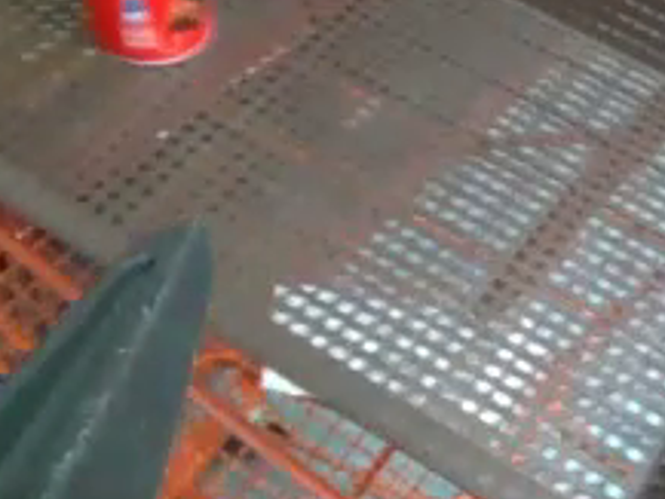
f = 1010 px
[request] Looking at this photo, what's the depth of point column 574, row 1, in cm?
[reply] 58.8 centimetres
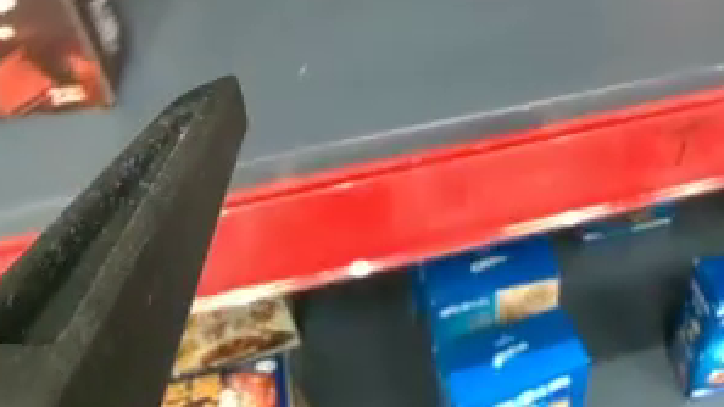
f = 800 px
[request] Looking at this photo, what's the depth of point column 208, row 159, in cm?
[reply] 11.7 centimetres
